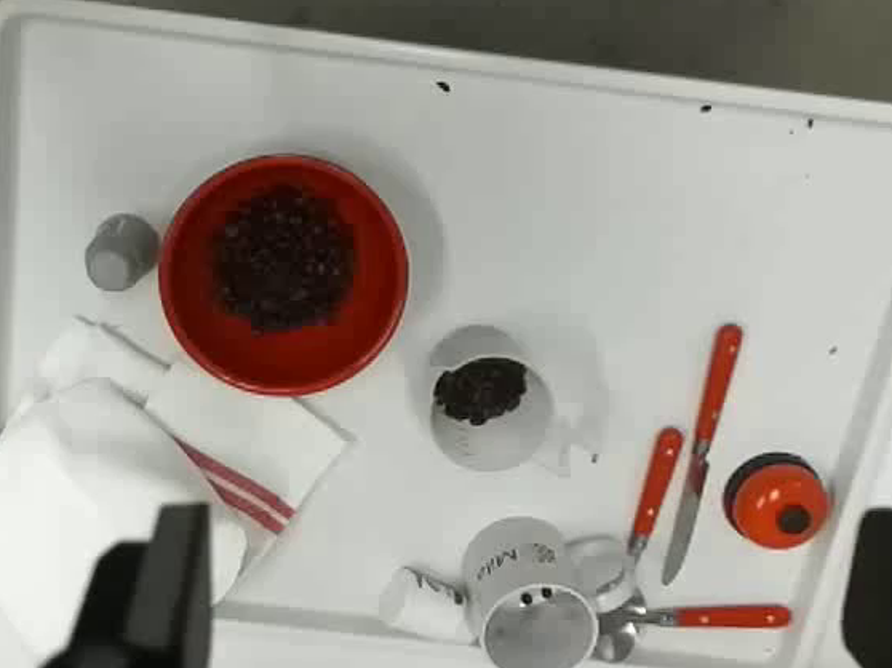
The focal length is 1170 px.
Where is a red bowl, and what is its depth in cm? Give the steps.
Pixel: (304, 361)
Opposite edges: (159, 276), (408, 276)
Size in the image = 408 − 159 = 249 px
Physical size ≈ 16.9 cm
Distance from the camera = focal length × physical size / size in the image = 1170 × 16.9 / 249 = 79.4 cm
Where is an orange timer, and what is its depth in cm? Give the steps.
Pixel: (779, 502)
Opposite edges: (736, 532), (816, 471)
Size in the image = √((816 − 736)² + (532 − 471)²) = 101 px
Physical size ≈ 6.7 cm
Distance from the camera = focal length × physical size / size in the image = 1170 × 6.7 / 101 = 77.6 cm
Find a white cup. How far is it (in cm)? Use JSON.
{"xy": [421, 604], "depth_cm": 89.8}
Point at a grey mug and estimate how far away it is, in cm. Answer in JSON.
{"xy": [509, 560], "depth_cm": 86.7}
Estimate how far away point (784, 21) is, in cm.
148.5
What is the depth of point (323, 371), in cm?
81.3
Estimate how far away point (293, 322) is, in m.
0.835
